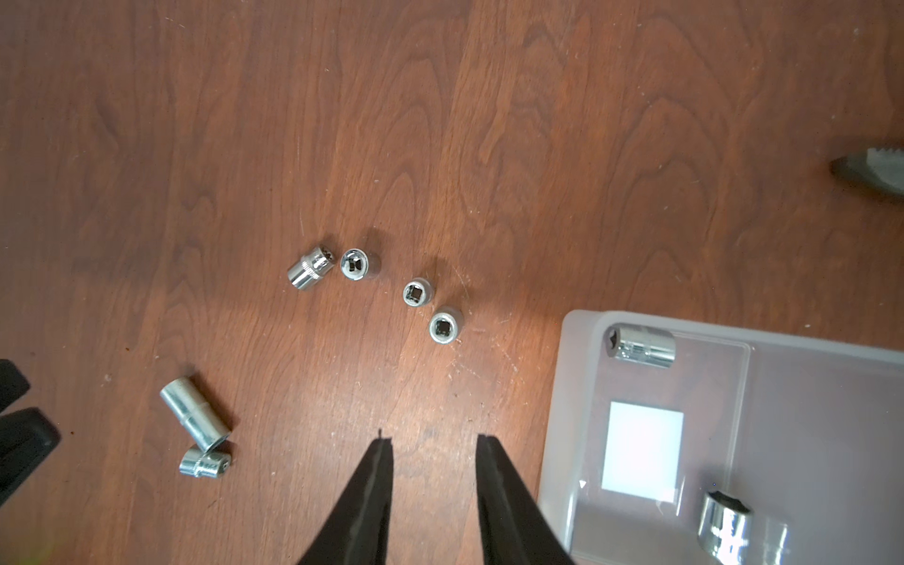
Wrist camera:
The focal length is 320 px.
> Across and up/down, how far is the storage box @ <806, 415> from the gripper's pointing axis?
Move the gripper 18.7 centimetres to the right and 4.3 centimetres down.
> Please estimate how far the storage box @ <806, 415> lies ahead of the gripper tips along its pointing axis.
5.4 centimetres in the pointing direction.
